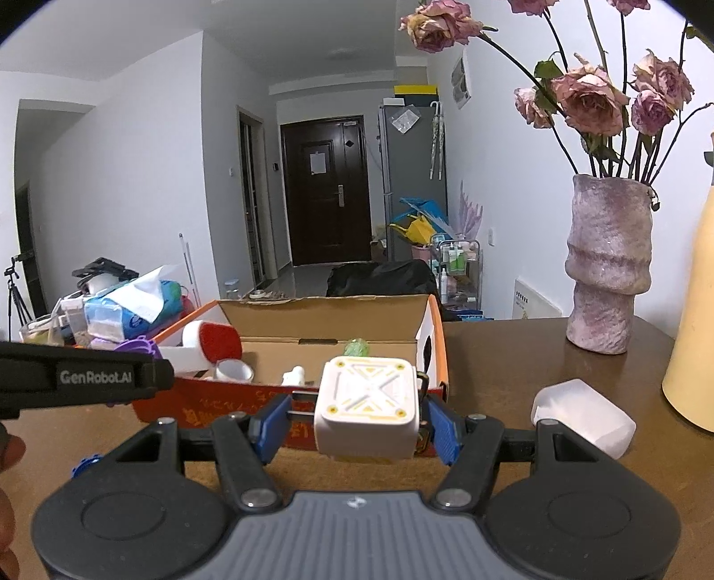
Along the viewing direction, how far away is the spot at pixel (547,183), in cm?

95.6 cm

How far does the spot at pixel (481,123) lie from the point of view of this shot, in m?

1.524 m

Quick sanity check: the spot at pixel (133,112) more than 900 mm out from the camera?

yes

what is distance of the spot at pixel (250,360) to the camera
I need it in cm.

44.7 cm

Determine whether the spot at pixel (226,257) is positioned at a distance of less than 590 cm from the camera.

yes

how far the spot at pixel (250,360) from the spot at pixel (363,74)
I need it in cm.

456.8 cm

